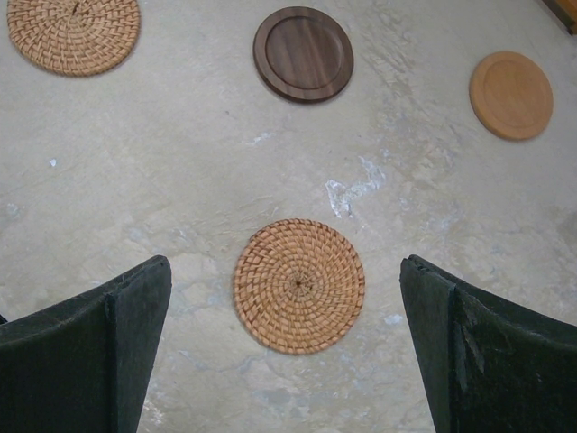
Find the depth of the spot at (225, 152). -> 321 mm
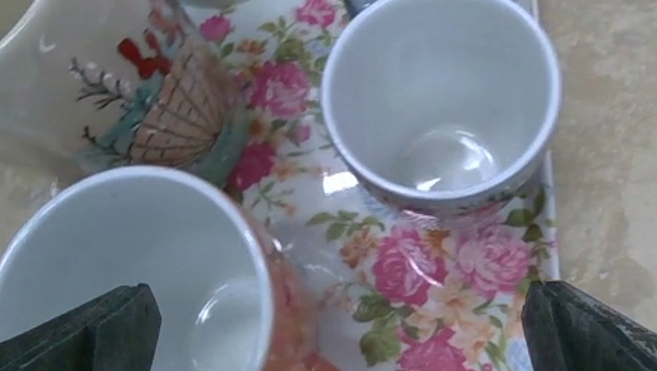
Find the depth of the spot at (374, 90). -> 217 mm
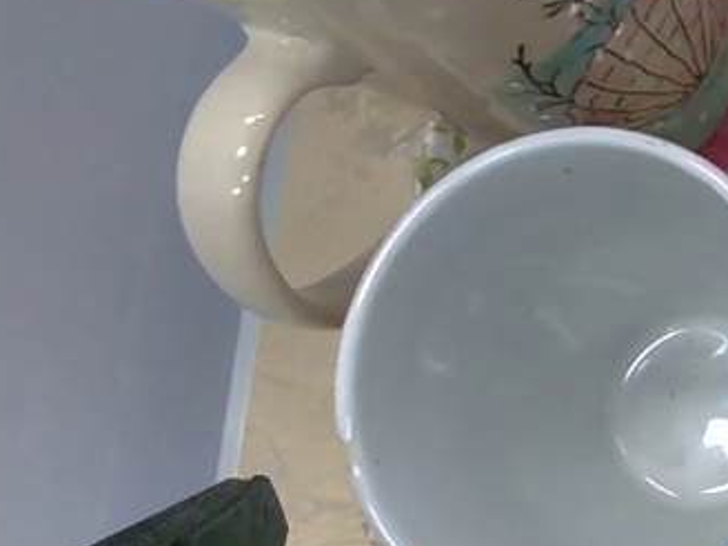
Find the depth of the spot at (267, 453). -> 310 mm
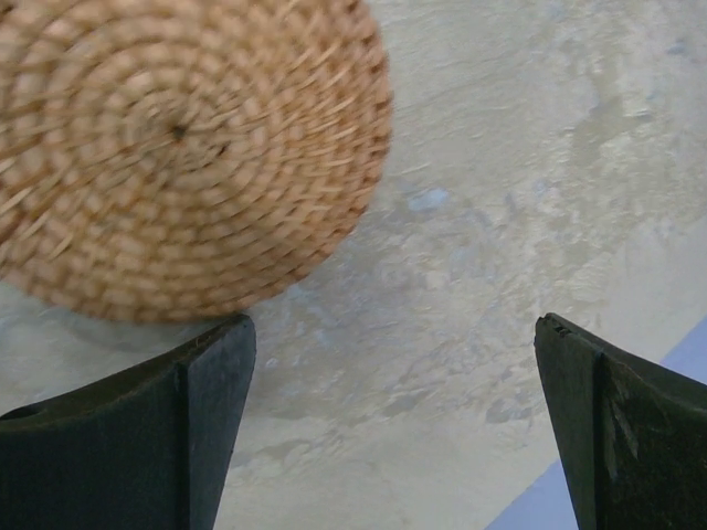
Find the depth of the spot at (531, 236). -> 192 mm
